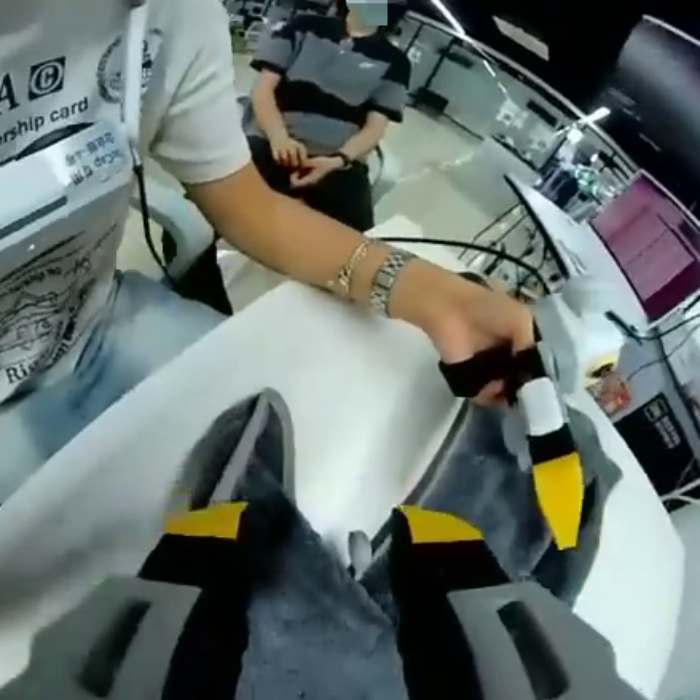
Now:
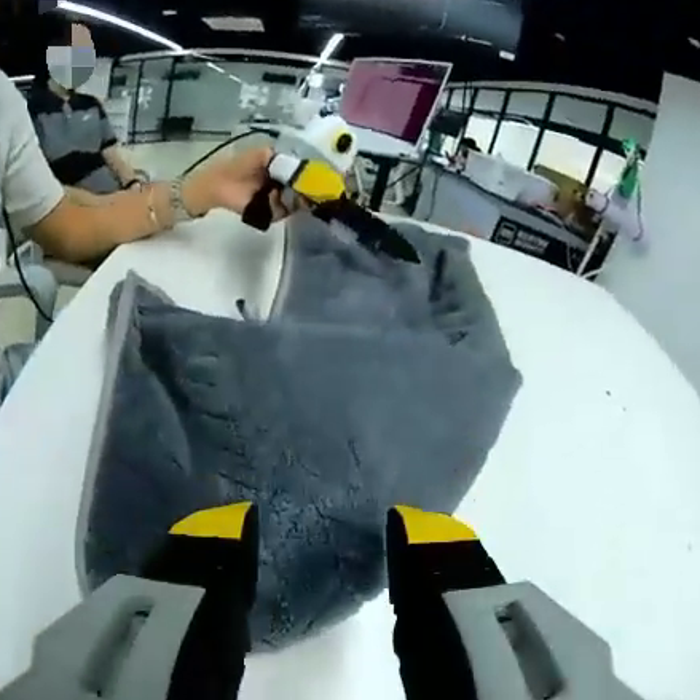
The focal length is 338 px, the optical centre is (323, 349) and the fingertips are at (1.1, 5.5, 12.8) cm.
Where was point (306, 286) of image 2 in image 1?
[453, 485]
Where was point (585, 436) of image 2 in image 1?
out of view
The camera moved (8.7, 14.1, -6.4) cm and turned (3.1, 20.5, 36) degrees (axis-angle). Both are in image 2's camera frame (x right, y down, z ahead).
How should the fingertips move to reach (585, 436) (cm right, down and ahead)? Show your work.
Same point in image 1: out of view, so can't triangulate
Estimated depth: about 24.3 cm
Right of the camera: about 25.2 cm
Down from the camera: about 8.3 cm
From the fingertips = (right, down, depth) - fingertips = (25.2, 8.3, 24.3) - (1.1, 5.5, 12.8) = (24.1, 2.8, 11.5) cm
Is that point where the fingertips would close? no
